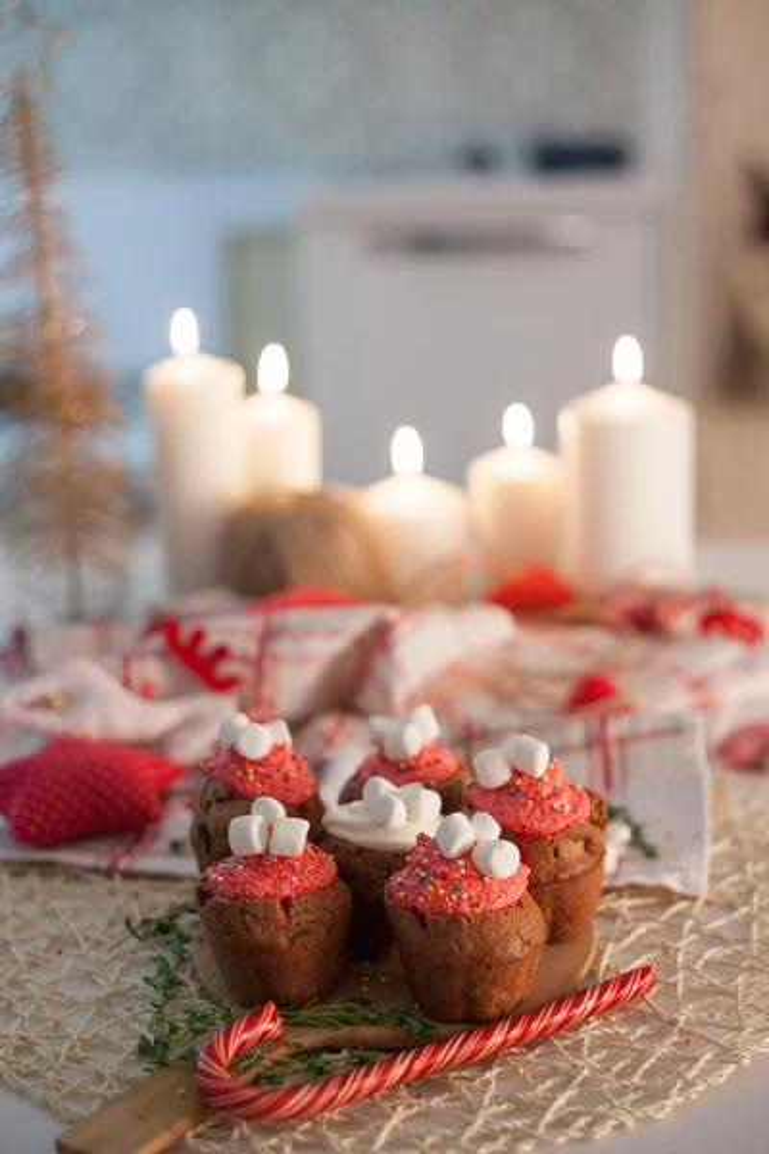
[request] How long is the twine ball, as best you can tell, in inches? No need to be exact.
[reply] Around 3in
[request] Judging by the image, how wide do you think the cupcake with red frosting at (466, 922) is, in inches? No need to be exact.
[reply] Around 2in
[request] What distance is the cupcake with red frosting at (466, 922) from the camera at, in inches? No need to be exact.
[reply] Around 33in
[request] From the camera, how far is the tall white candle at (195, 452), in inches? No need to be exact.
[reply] Around 52in
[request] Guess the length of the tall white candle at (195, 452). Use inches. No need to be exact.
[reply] Around 6in
